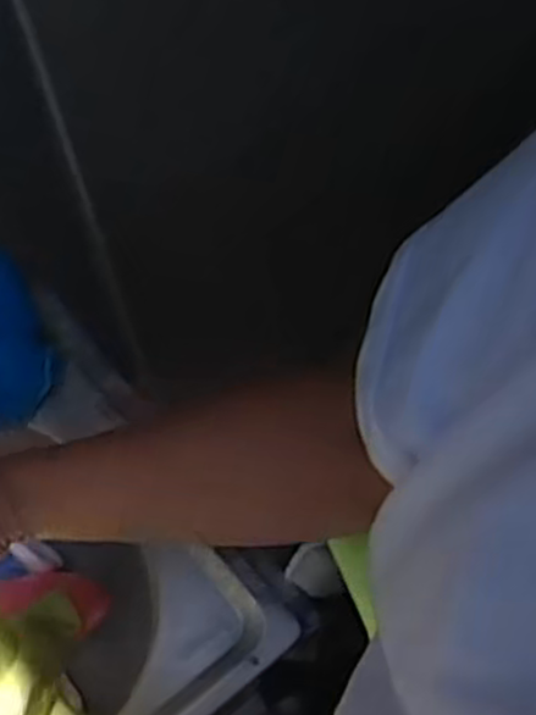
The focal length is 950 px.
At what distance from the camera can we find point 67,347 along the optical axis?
0.676 meters

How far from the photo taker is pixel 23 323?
66.3 centimetres

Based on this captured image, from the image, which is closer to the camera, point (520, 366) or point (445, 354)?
point (520, 366)

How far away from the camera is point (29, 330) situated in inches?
26.13

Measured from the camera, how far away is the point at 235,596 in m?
0.609

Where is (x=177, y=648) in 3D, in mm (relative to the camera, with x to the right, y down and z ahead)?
(-59, 192, 608)

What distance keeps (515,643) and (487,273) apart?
12.7 centimetres

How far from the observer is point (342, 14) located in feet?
2.662

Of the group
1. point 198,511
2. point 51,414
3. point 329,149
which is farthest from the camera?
point 329,149

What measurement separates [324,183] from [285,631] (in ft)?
1.670

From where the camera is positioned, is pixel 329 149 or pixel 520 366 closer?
pixel 520 366

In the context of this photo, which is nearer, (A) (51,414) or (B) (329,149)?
(A) (51,414)

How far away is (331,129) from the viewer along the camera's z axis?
92.7 centimetres

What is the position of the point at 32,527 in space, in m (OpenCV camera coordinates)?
(-0.121, 0.087, 0.473)

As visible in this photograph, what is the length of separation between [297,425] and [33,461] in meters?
0.132

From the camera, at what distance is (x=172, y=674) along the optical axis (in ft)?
1.961

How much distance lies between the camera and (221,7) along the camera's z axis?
0.761 m

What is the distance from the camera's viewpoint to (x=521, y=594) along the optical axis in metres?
0.302

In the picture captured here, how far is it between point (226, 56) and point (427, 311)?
1.608 ft

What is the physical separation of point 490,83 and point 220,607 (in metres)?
0.555

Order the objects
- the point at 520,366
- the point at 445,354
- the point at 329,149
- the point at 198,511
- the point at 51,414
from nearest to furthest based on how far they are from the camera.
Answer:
the point at 520,366 → the point at 445,354 → the point at 198,511 → the point at 51,414 → the point at 329,149

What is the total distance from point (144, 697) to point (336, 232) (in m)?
0.573

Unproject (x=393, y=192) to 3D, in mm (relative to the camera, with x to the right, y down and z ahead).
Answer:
(124, -162, 992)
